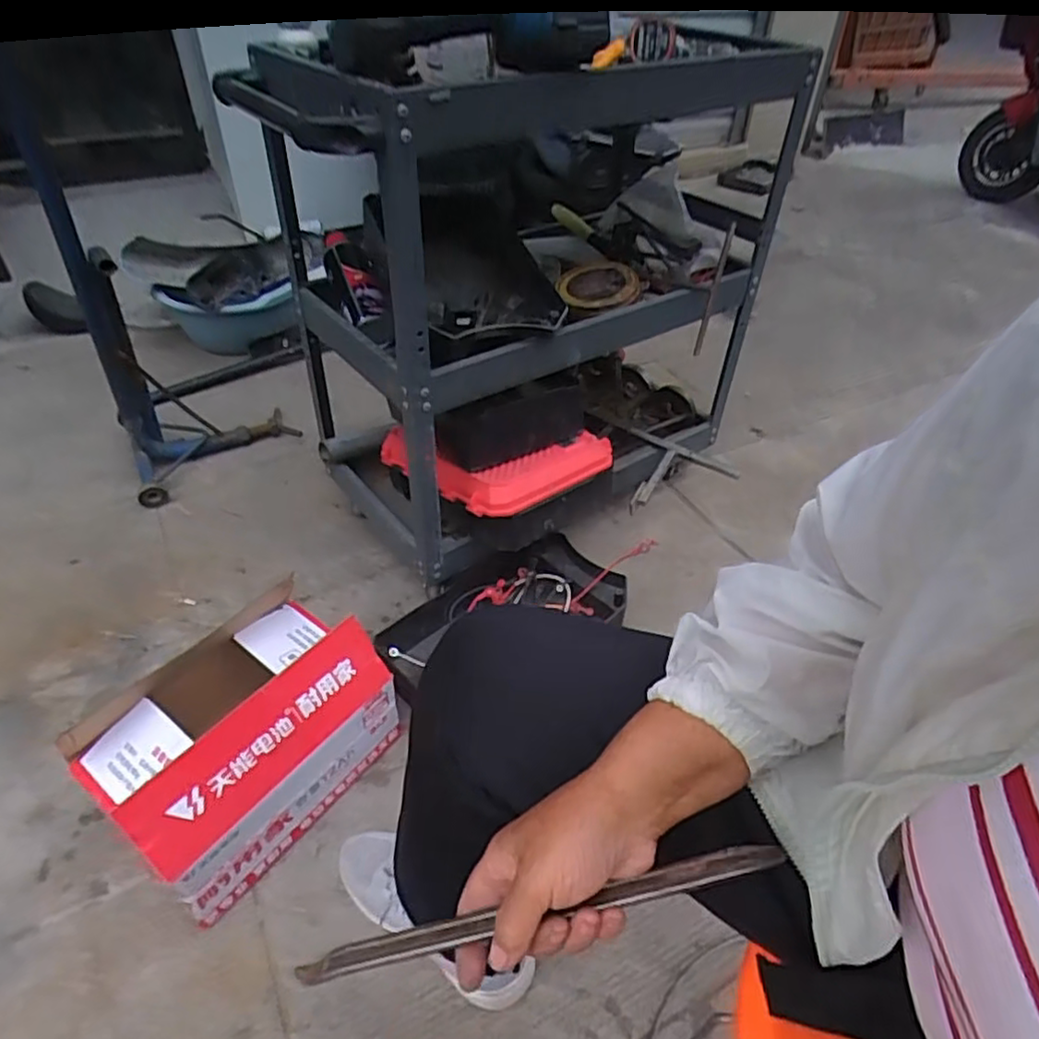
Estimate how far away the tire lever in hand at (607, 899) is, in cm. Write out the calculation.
Opposite edges: (295, 973), (783, 852)
Physical size ≈ 29.2 cm
Size in pixels = sqrt((783 - 295)^2 + (973 - 852)^2) = 503 px
Focal length ≈ 690 px
Depth = focal length * physical size / size in pixels = 690 * 29.2 / 503 = 40.1 cm
